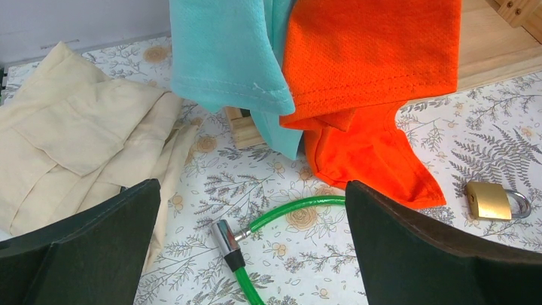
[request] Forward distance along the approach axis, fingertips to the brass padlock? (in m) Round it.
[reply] 0.11 m
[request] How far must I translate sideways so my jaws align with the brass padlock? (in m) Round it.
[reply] Right: 0.28 m
